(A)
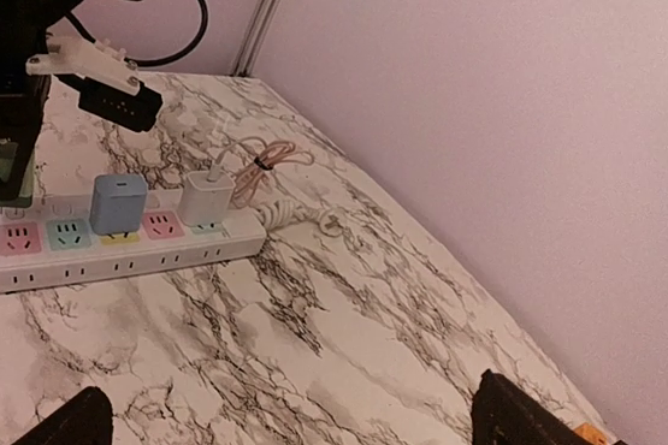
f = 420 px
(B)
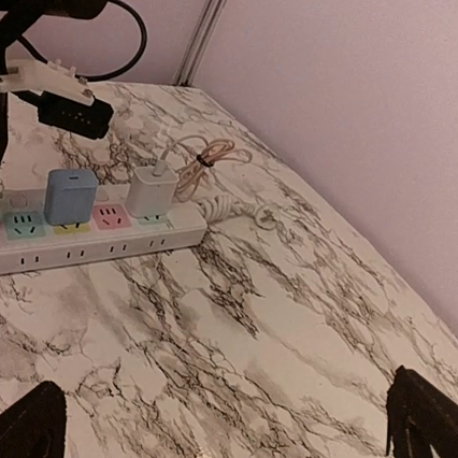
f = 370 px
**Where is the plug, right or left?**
Left

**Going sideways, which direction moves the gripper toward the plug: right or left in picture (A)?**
Left

